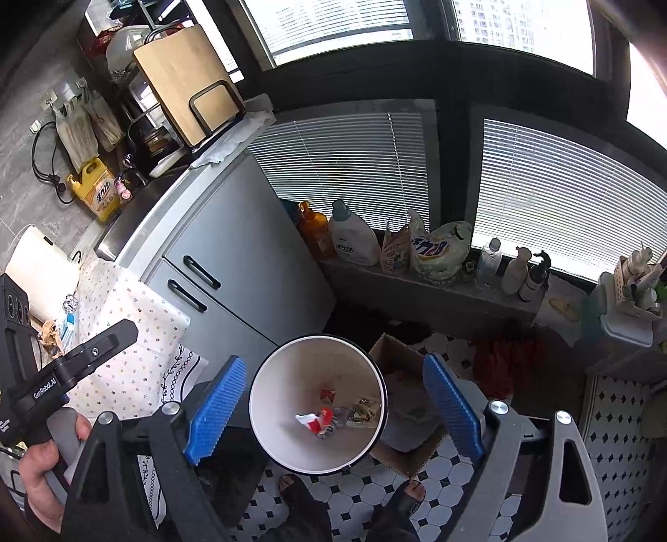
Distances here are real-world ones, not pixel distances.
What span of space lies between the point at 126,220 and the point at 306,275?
0.662 m

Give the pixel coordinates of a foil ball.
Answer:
(70, 302)

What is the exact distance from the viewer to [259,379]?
42.9 cm

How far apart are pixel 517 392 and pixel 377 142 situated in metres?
1.012

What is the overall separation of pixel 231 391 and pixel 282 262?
0.690 meters

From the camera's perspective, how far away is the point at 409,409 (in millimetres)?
797

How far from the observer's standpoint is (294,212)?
2.678 ft

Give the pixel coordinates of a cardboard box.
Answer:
(399, 358)

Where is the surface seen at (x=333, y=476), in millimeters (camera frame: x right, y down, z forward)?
(1, 790, 848)

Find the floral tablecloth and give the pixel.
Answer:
(138, 333)

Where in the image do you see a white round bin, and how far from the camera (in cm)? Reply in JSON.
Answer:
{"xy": [316, 362], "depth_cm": 50.9}

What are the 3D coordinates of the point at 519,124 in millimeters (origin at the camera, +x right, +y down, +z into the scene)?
(374, -326, 334)

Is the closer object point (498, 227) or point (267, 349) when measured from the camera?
point (498, 227)

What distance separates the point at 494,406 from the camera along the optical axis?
0.065m

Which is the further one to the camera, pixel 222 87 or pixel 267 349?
pixel 267 349

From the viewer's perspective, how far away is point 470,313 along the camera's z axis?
0.790m

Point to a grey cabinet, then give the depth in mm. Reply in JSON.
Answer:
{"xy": [249, 249], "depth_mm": 638}

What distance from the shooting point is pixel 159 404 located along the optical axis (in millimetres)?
408

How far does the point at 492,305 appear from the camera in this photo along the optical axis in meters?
0.691

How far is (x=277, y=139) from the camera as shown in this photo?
66.6 cm

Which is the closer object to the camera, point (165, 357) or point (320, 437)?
point (165, 357)

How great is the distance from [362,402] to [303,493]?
0.671 meters
